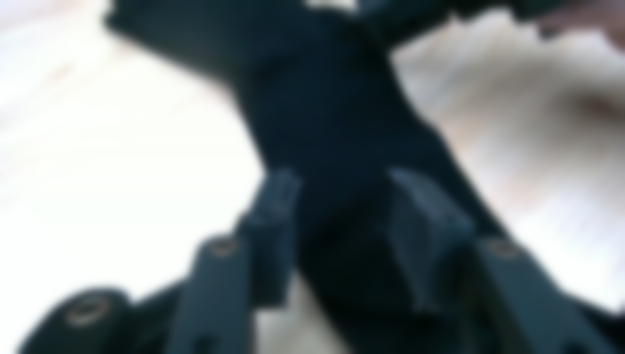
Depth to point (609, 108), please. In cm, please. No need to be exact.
around 18 centimetres

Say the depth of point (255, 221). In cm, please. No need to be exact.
around 7 centimetres

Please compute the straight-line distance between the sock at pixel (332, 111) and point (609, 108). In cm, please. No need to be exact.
around 15 centimetres

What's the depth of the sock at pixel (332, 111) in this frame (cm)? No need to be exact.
around 17 centimetres

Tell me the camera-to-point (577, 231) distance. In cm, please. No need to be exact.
around 14 centimetres

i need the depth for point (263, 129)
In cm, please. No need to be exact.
around 16 centimetres

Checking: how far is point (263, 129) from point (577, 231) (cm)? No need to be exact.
around 15 centimetres

